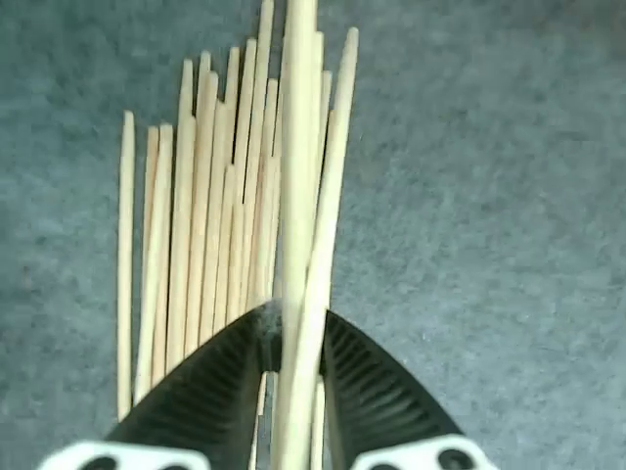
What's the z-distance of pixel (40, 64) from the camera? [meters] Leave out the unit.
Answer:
0.199
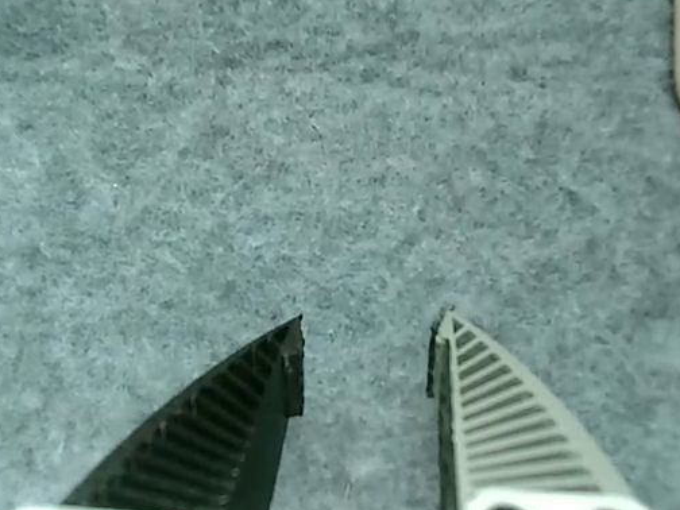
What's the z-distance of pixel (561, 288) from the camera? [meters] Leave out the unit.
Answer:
0.128
